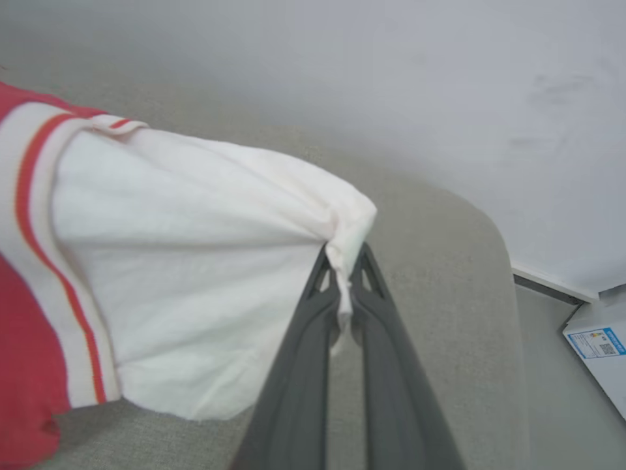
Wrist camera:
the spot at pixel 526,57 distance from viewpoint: 15.0 inches
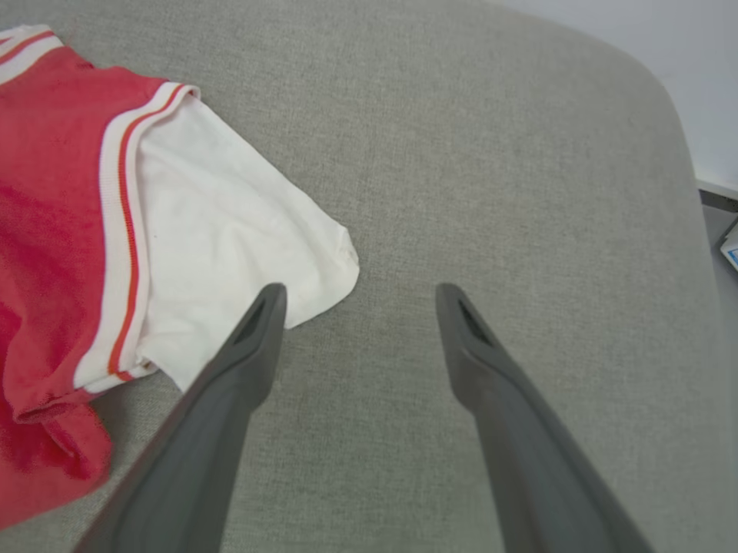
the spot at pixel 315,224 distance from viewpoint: 7.3 inches
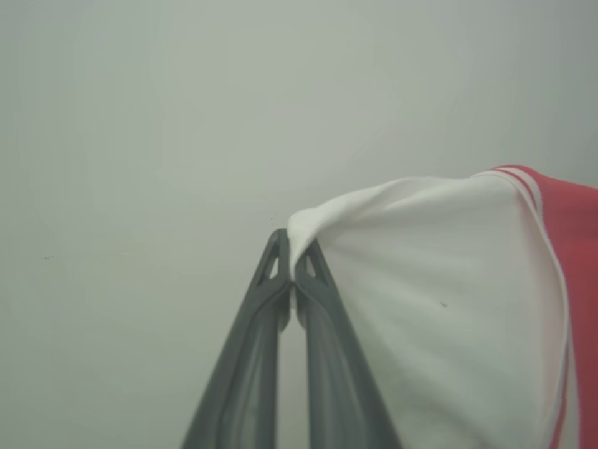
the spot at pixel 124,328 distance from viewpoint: 22.0 inches
